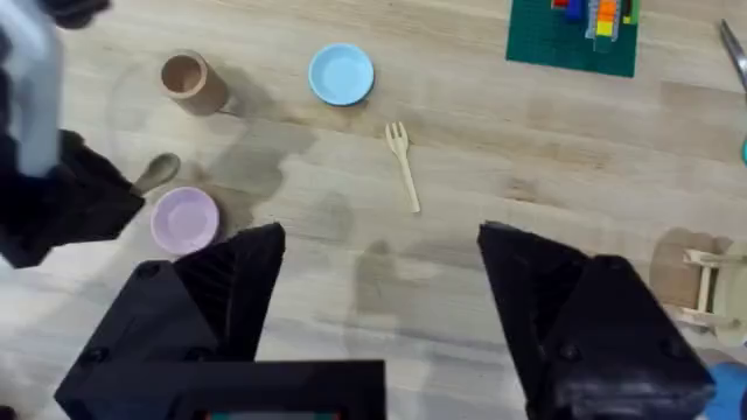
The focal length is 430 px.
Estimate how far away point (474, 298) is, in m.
0.498
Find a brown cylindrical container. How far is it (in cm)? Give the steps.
Pixel: (195, 86)
Edges: (176, 102), (210, 67)
Size in the image = √((210 − 176)² + (102 − 67)²) = 49 px
Physical size ≈ 5.4 cm
Distance from the camera = focal length × physical size / size in the image = 430 × 5.4 / 49 = 47.4 cm
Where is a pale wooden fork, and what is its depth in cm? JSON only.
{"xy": [398, 139], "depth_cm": 51.6}
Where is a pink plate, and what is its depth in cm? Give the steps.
Pixel: (184, 214)
Edges: (152, 231), (217, 209)
Size in the image = √((217 − 152)² + (231 − 209)²) = 69 px
Physical size ≈ 8.1 cm
Distance from the camera = focal length × physical size / size in the image = 430 × 8.1 / 69 = 50.5 cm
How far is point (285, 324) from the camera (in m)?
0.492
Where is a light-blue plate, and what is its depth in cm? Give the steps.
Pixel: (341, 69)
Edges: (308, 74), (374, 74)
Size in the image = 374 − 308 = 66 px
Physical size ≈ 8.0 cm
Distance from the camera = focal length × physical size / size in the image = 430 × 8.0 / 66 = 52.1 cm
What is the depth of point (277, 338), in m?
0.490
